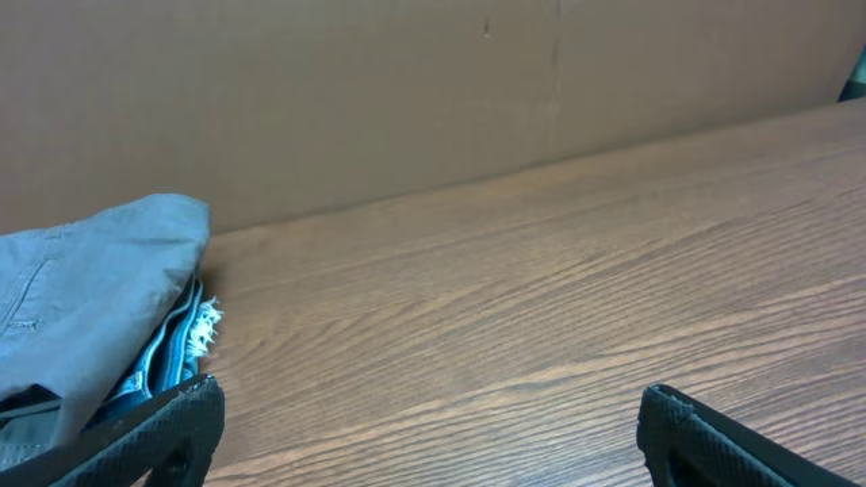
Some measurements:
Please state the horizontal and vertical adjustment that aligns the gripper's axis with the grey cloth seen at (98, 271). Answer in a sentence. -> The sideways and vertical offset from the gripper's axis to the grey cloth seen at (98, 271) is 28.5 centimetres to the left and 11.0 centimetres down.
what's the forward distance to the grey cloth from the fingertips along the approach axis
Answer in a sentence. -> The along-axis distance from the fingertips to the grey cloth works out to 25.0 centimetres.
